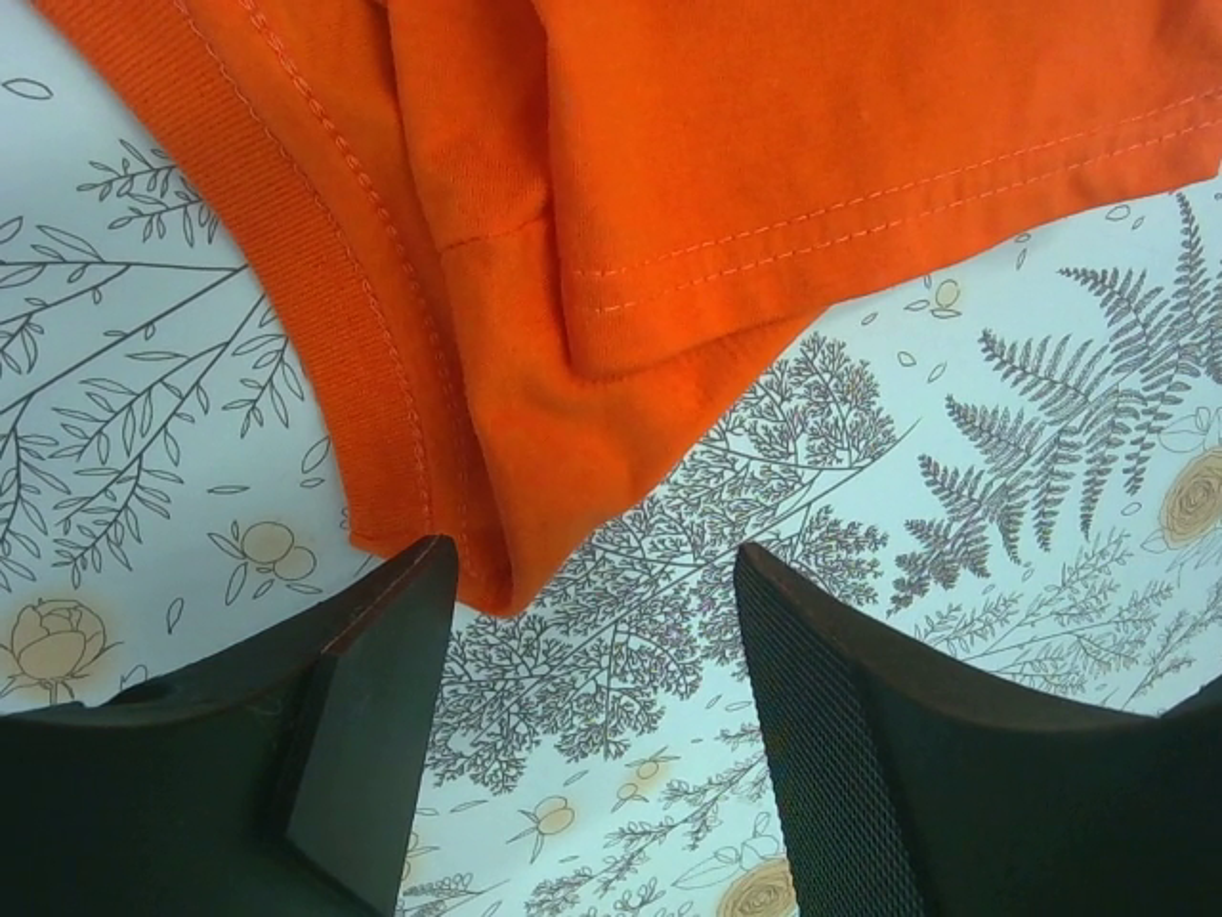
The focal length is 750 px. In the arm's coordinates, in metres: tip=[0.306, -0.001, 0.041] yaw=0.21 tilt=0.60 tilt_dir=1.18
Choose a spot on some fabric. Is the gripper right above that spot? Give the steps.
Fabric: pixel (520, 218)
Spot straight below the gripper: (578, 542)
Gap right in the picture ≈ -0.011 m
Gap up in the picture ≈ 0.064 m
Picture right, in the arm's axes = (cos(yaw), sin(yaw)) = (cos(0.21), sin(0.21)) = (0.978, 0.208)
Picture up, in the arm's axes = (-sin(yaw), cos(yaw)) = (-0.208, 0.978)
Move = gap right × picture right + gap up × picture up = -0.011 × (0.978, 0.208) + 0.064 × (-0.208, 0.978) = (-0.024, 0.060) m
New position = tip + move = (0.306, -0.001) + (-0.024, 0.060) = (0.282, 0.059) m
Length of the move = √((-0.024)² + 0.060²) = 0.065 m
Lined up (within 0.02 m)? 0.065 ≥ 0.02, so no
